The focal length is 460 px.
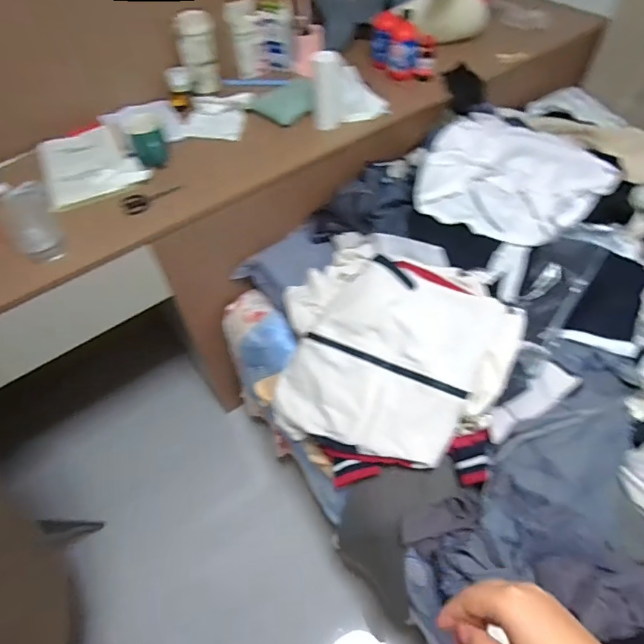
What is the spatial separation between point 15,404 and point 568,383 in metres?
1.308

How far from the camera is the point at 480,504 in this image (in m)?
0.765

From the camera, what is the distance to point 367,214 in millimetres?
1024

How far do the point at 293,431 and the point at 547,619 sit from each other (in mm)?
651

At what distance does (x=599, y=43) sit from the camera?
147.0 cm

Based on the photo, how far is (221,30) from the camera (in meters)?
1.218

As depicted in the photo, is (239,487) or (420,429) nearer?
(420,429)

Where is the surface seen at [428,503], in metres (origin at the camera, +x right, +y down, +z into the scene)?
(0.187, 0.318, 0.809)

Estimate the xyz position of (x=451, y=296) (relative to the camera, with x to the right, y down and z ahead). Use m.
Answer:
(0.235, -0.046, 0.835)

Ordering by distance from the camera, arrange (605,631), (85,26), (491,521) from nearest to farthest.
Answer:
1. (605,631)
2. (491,521)
3. (85,26)

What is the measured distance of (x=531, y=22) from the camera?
57.17 inches

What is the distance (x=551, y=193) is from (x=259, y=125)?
69.5 centimetres

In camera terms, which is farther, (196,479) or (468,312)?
(196,479)

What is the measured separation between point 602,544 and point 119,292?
38.89 inches

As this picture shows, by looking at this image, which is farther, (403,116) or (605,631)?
(403,116)

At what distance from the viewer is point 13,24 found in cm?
139.2

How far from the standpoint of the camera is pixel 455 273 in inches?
34.82

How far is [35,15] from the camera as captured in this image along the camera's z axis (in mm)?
1438

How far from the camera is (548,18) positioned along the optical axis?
1.447 metres

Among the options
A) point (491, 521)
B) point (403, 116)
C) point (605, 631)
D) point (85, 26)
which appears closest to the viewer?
point (605, 631)

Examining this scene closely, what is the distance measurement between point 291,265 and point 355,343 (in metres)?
0.305

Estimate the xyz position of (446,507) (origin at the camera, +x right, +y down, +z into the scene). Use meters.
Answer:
(0.215, 0.321, 0.796)

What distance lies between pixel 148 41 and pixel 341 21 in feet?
2.568
